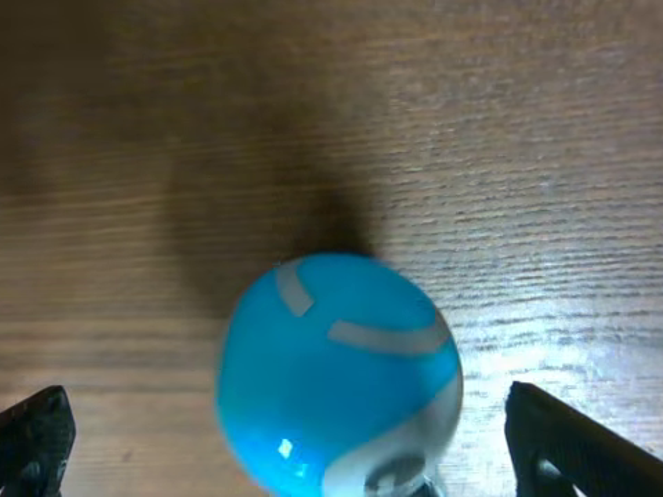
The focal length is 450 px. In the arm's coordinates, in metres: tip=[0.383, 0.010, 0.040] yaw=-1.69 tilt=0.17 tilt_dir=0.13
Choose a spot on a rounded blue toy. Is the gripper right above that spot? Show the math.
Rounded blue toy: pixel (340, 377)
Where the gripper would land: (275, 411)
Gap right in the picture ≈ 0.013 m
Gap up in the picture ≈ 0.012 m
Picture right, in the arm's axes = (cos(yaw), sin(yaw)) = (cos(-1.69), sin(-1.69)) = (-0.119, -0.993)
Picture up, in the arm's axes = (-sin(yaw), cos(yaw)) = (0.993, -0.119)
Move = gap right × picture right + gap up × picture up = 0.013 × (-0.119, -0.993) + 0.012 × (0.993, -0.119) = (0.010, -0.014) m
Goal = tip + move = (0.383, 0.010) + (0.010, -0.014) = (0.393, -0.004) m
Length of the move = √(0.010² + (-0.014)²) = 0.017 m
Lined up (within 0.02 m)? 0.017 < 0.02, so yes
